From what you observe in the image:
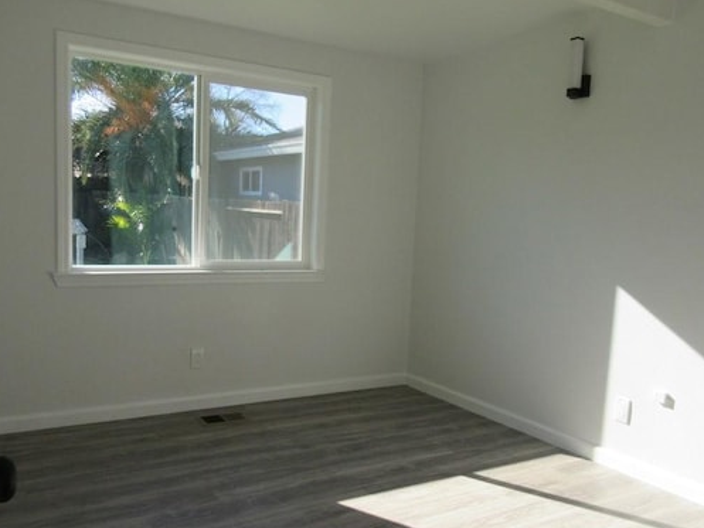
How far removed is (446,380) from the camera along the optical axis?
14.6 ft

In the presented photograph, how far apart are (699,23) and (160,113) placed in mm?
2973

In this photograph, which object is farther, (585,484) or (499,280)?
(499,280)

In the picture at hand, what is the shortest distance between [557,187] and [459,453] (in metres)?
1.62

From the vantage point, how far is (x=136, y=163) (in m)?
3.86

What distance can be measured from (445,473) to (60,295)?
2.35 meters

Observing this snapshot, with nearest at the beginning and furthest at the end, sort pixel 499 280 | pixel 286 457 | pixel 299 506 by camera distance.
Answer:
pixel 299 506 < pixel 286 457 < pixel 499 280

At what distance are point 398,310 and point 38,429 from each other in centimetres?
253

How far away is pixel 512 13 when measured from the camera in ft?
11.5

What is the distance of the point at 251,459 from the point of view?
10.6 ft

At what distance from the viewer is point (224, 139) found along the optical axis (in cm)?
414

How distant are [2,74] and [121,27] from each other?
2.26 feet

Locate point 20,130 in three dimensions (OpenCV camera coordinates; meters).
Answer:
(-1.77, -0.71, 3.44)

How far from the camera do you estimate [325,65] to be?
4.31 m

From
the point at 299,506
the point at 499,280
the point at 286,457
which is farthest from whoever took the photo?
the point at 499,280

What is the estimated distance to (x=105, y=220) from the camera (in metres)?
3.78

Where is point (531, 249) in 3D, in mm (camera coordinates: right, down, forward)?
(1093, -85, 3774)

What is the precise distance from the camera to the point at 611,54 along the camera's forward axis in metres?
3.30

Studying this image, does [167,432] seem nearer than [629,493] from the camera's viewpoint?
No

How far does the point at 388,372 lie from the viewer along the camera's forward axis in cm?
479

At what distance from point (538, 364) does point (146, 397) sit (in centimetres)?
241

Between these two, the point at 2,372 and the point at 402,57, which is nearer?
the point at 2,372

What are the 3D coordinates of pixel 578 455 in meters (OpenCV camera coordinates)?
(1.27, 1.07, 3.44)
